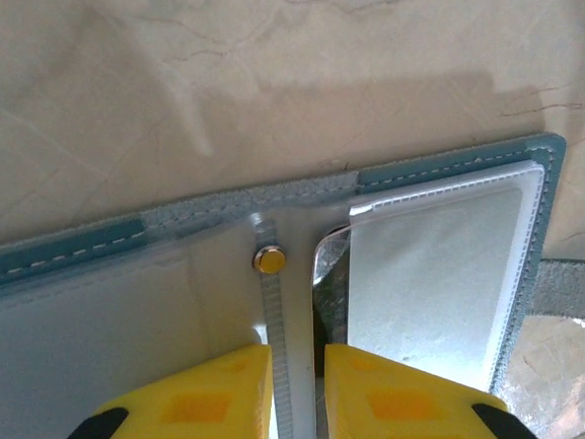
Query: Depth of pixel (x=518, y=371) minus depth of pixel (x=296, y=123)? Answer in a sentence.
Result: Pixel (x=518, y=371) is farther by 7.4 cm.
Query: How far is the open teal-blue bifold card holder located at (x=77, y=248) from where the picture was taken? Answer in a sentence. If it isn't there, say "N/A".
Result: The depth is 7.0 cm.
